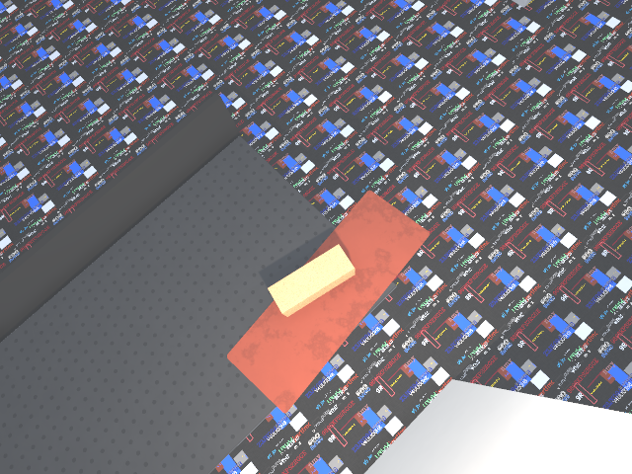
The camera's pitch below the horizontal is 72 degrees.
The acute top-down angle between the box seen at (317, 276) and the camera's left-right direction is 31 degrees.
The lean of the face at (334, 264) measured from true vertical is 90 degrees.
